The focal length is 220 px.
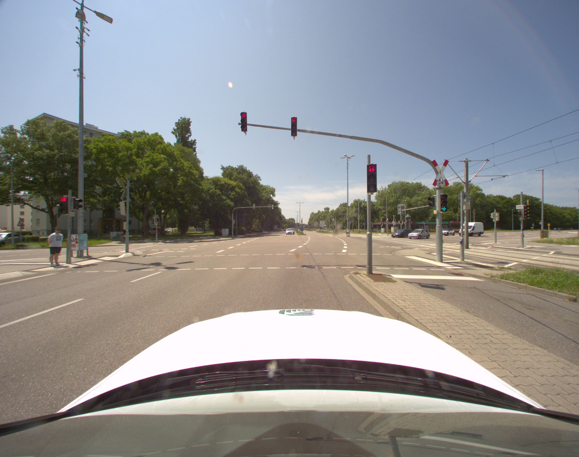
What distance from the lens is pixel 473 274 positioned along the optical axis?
24.2 feet

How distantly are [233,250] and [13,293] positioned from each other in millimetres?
10534

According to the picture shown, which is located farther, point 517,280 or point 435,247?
point 435,247

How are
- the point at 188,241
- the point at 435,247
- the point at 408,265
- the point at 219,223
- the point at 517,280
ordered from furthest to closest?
the point at 219,223 > the point at 188,241 > the point at 435,247 > the point at 408,265 > the point at 517,280

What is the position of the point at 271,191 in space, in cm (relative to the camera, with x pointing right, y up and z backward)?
(-785, 1270, -7805)

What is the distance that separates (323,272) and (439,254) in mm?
10164

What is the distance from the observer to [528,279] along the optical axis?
584cm

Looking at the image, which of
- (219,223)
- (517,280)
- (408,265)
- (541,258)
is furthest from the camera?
(219,223)

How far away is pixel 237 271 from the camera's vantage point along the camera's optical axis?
25.1 ft

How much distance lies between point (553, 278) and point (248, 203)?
134ft

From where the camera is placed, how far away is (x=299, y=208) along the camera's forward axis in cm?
6149

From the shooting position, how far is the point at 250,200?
50161 mm

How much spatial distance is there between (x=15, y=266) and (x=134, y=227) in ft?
166

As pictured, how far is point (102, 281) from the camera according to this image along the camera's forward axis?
21.9 ft

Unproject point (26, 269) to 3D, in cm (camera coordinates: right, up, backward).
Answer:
(-1115, -172, -904)

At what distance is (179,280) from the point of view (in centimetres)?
655

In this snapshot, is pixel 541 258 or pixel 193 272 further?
pixel 541 258

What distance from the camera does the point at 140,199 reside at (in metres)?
35.7

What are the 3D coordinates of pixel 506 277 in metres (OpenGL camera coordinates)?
(6.29, -1.48, -6.40)

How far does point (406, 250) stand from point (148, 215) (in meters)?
39.7

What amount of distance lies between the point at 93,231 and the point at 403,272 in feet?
202

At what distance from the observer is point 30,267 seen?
30.6ft

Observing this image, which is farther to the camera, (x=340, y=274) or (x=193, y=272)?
(x=193, y=272)
